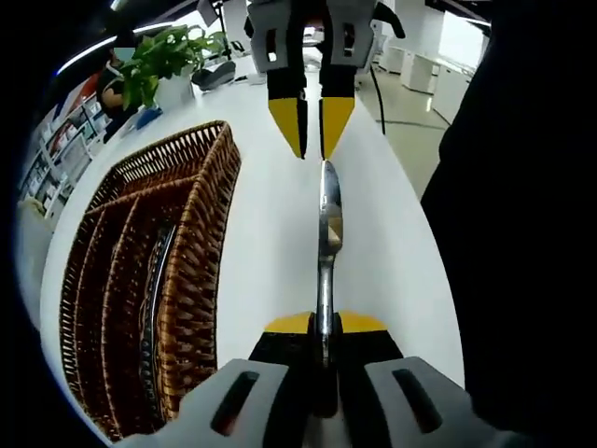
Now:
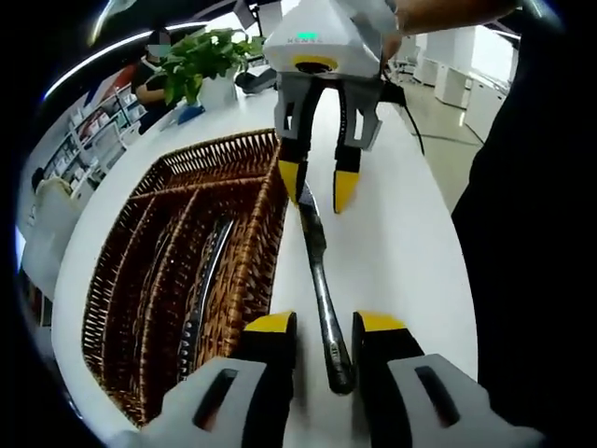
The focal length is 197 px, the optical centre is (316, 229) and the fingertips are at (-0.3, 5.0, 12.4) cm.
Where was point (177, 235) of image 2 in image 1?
[120, 250]
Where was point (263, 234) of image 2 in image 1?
[197, 241]
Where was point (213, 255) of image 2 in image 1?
[158, 266]
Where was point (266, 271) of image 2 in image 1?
[206, 282]
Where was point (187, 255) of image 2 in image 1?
[135, 270]
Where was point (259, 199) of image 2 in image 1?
[189, 200]
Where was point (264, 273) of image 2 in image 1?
[204, 285]
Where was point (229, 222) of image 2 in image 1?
[172, 228]
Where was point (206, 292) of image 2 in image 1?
[154, 308]
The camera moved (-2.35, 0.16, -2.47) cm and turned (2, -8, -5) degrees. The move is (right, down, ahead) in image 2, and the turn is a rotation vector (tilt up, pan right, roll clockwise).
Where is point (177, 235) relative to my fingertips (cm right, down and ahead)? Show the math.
Same point in image 1: (120, 250)
Lens distortion: too large to triangulate
Depth ≈ 14.8 cm
Right of the camera ≈ -12.7 cm
Down from the camera ≈ 0.6 cm
From the fingertips = (right, down, depth) − fingertips = (-12.7, 0.6, 14.8) − (-0.3, 5.0, 12.4) = (-12.4, -4.4, 2.4) cm
Is that point where the fingertips would close? no
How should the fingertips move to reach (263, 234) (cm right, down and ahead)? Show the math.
Same point in image 1: (197, 241)
Lens distortion: too large to triangulate
Depth ≈ 14.9 cm
Right of the camera = (x − centre x) × depth ÷ focal length = (263 − 316) × 14.9 ÷ 197 = -4.0 cm
Down from the camera = (y − centre y) × depth ÷ focal length = (234 − 229) × 14.9 ÷ 197 = 0.4 cm
From the fingertips = (right, down, depth) − fingertips = (-4.0, 0.4, 14.9) − (-0.3, 5.0, 12.4) = (-3.7, -4.6, 2.5) cm
Is that point where the fingertips would close? no
